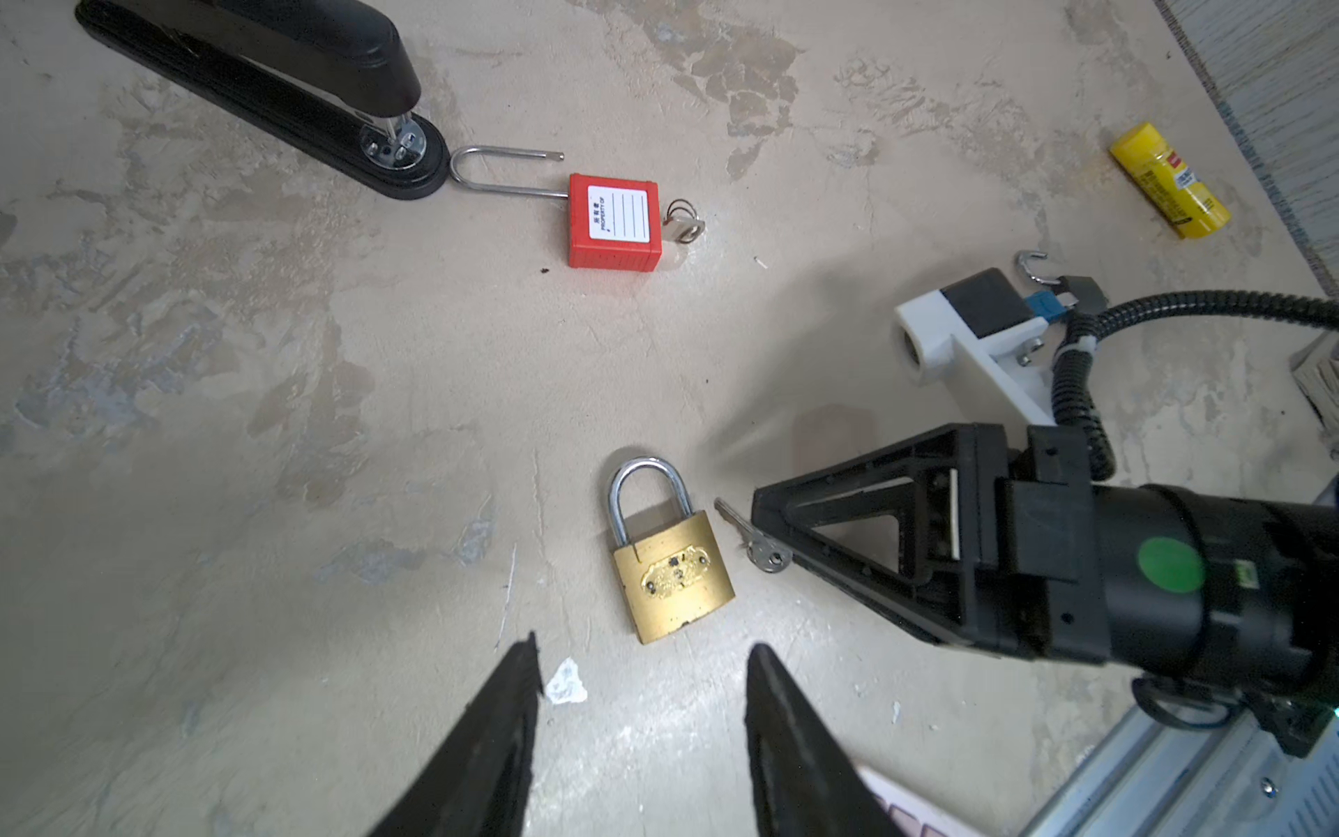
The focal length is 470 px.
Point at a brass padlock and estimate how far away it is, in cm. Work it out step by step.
Position in the image: (671, 568)
Opposite edges: (614, 560), (710, 527)
Span in pixels = √((710 - 614)² + (560 - 527)²) = 102 px
Physical span ≈ 4.6 cm
Depth = focal length × physical span / span in pixels = 470 × 4.6 / 102 = 21.2 cm
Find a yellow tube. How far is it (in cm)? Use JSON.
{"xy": [1197, 216], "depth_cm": 37.3}
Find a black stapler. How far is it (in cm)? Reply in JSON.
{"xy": [304, 65], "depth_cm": 17.7}
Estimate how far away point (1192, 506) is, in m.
0.151
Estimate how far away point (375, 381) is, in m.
0.207
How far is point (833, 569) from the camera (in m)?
0.170
